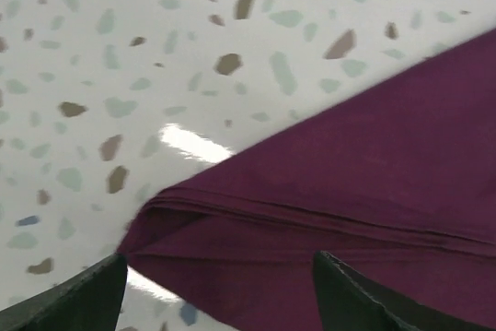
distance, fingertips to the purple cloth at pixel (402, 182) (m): 0.149
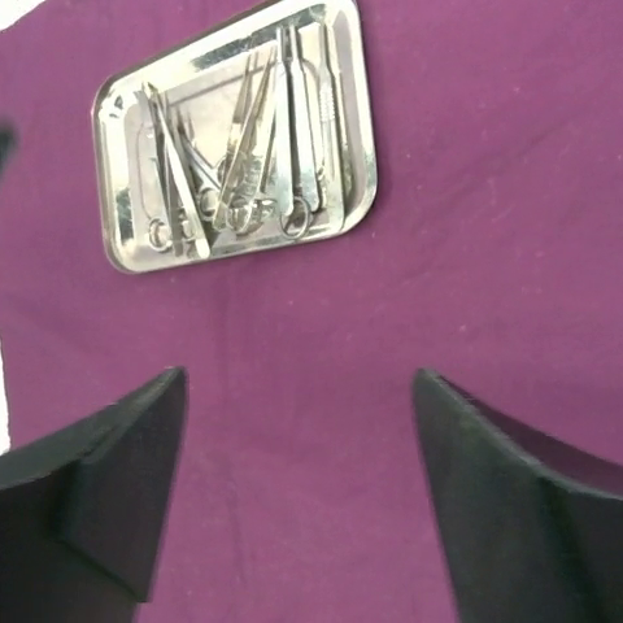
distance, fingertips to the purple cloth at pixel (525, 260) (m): 0.185
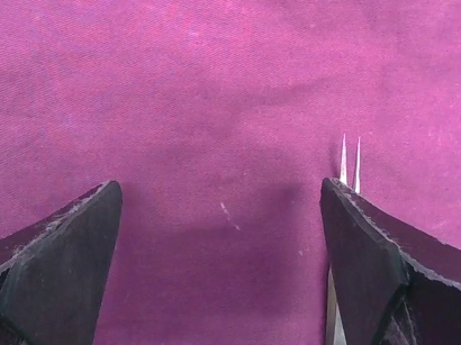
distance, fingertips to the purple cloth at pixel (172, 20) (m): 0.065
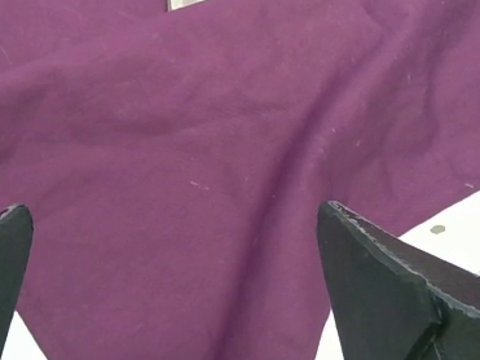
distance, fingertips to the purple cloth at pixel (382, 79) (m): 0.237
